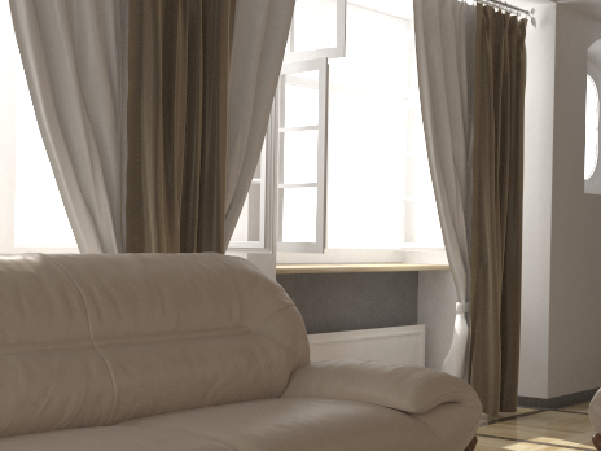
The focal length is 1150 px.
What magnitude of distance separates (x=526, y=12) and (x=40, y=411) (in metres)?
4.31

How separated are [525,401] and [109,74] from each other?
3.42 m

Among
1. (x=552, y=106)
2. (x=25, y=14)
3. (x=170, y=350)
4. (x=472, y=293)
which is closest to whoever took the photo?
(x=170, y=350)

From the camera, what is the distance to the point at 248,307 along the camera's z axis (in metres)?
3.64

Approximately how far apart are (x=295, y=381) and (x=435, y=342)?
11.1ft

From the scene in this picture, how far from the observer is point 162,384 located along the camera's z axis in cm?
320

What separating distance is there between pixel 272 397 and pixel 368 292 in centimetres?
305

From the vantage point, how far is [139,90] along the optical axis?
421cm

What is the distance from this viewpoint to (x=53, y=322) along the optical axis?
3.04 m

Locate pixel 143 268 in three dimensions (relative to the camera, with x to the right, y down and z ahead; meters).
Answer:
(-0.46, 0.13, 3.42)

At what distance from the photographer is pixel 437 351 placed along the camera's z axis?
6904mm

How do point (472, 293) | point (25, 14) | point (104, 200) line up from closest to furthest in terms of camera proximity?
point (25, 14) < point (104, 200) < point (472, 293)

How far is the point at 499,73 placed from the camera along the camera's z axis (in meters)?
6.12

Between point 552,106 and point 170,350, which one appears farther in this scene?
point 552,106

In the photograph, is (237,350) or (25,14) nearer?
(237,350)

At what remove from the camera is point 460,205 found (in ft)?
19.6

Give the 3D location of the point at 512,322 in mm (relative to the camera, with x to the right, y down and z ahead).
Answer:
(1166, 531, 6249)

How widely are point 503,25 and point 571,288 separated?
1.61m

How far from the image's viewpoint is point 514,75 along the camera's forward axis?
20.7 ft

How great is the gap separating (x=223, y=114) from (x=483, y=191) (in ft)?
6.57

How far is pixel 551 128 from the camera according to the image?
21.1 ft

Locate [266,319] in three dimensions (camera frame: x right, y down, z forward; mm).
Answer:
(-108, 299, 3654)
